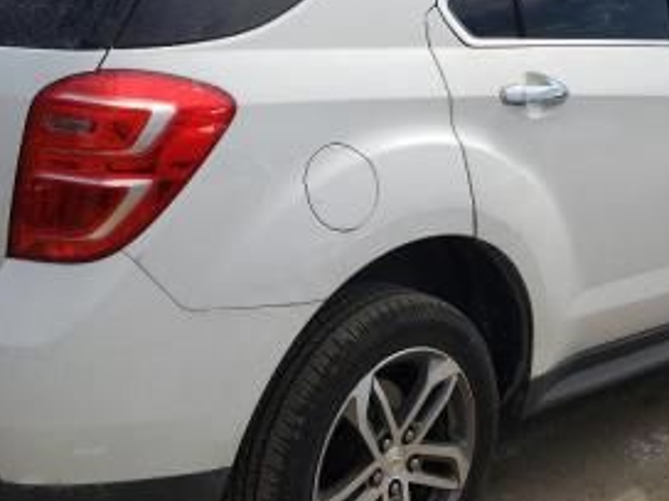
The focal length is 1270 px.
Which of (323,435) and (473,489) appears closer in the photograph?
(323,435)

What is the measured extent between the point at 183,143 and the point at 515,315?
43.5 inches

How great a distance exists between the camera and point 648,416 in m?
4.13

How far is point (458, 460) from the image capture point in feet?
9.81

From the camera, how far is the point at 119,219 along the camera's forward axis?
2277 mm

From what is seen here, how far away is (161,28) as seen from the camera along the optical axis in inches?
93.0

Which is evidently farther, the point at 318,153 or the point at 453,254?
the point at 453,254

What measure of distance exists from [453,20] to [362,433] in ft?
3.04

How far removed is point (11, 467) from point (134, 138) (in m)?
0.64

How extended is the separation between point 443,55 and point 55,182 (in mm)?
937

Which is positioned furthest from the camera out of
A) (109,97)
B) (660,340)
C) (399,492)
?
(660,340)

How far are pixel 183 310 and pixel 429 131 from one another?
69cm

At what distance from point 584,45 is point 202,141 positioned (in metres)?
1.22

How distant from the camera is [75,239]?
2.28 m

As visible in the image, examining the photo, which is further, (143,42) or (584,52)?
(584,52)

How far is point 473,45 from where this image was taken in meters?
2.84

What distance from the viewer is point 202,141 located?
91.3 inches

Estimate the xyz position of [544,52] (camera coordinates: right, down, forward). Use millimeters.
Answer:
(502, -472, 2997)

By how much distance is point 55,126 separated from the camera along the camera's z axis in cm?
228

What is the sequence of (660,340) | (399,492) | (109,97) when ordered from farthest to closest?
(660,340) > (399,492) > (109,97)

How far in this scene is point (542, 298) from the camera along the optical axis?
9.97 ft

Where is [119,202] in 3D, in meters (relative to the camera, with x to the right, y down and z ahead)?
(-0.38, -0.09, 2.27)

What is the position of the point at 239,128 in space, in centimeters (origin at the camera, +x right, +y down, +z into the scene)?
(-18, -23, 236)
